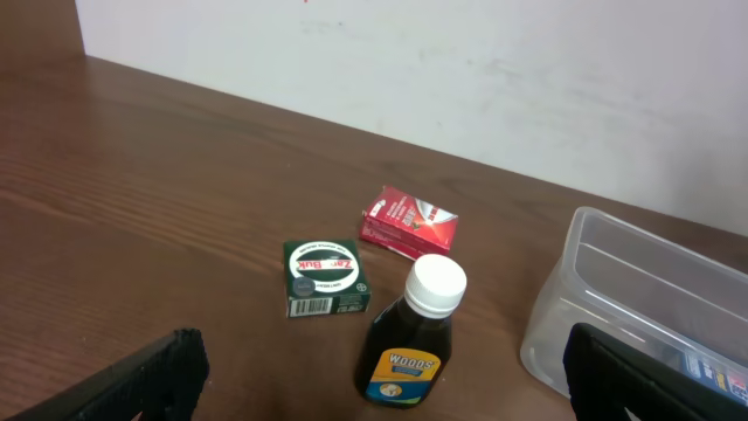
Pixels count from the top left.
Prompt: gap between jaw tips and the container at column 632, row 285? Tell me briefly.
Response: Measured from the fingertips, the container at column 632, row 285 is 12.0 inches away.

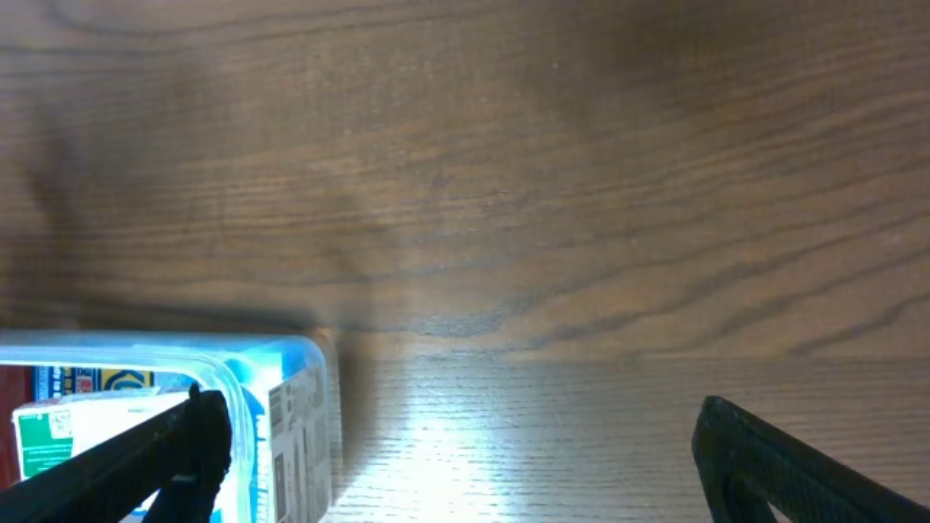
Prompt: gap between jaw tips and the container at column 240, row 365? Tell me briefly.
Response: Measured from the fingertips, the container at column 240, row 365 is 6.4 inches away.

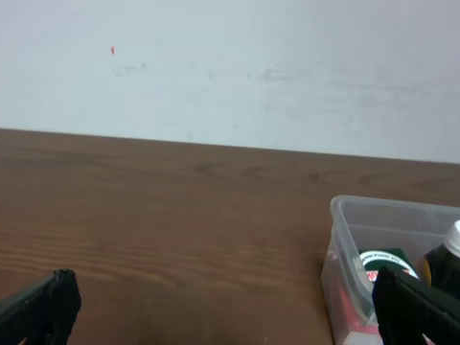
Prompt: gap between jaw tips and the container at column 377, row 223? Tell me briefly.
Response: Measured from the fingertips, the container at column 377, row 223 is 11.2 inches away.

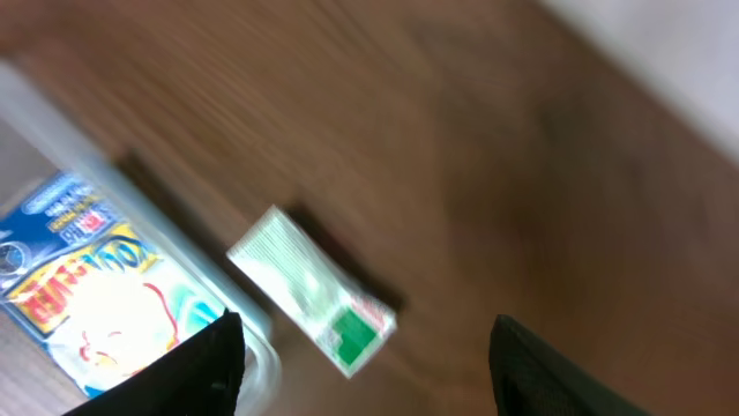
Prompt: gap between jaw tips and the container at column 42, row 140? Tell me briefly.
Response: Measured from the fingertips, the container at column 42, row 140 is 12.3 inches away.

